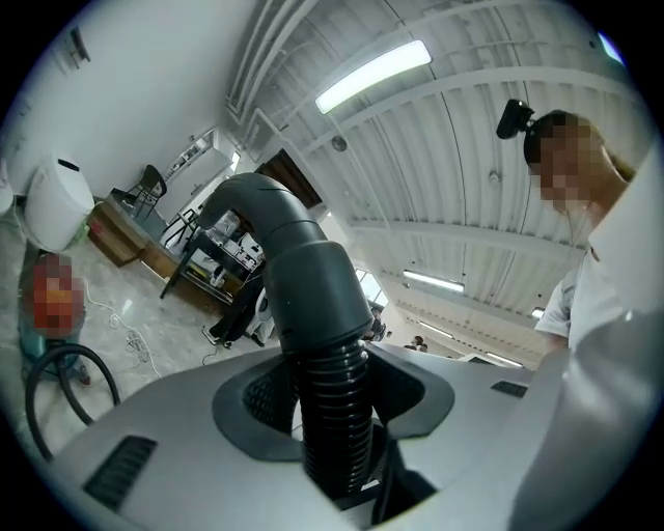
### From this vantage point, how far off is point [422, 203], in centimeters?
The z-distance from the camera to point [422, 203] is 191.8cm.

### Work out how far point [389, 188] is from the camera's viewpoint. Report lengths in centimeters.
Point [389, 188] has a depth from the camera of 207.1cm.

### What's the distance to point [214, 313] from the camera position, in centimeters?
Seen from the camera, point [214, 313] lies at a depth of 194.0cm.

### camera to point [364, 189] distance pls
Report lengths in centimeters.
Relative to the camera, point [364, 189] sits at a depth of 239.4cm.

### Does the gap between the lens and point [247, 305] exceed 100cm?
yes

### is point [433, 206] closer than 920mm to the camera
no

